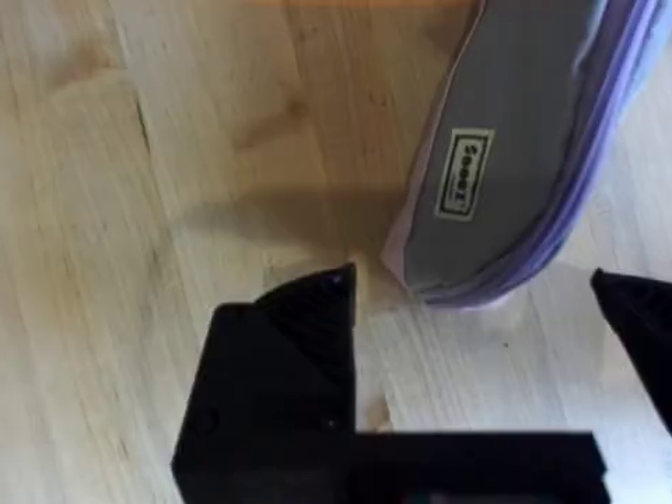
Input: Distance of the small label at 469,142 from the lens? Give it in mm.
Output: Around 225 millimeters.
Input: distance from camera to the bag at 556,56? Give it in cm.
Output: It's 19.2 centimeters away.
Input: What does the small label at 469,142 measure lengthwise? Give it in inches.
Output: Probably 1.6 inches.
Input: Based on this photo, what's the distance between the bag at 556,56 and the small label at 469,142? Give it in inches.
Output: It's about 1.9 inches.
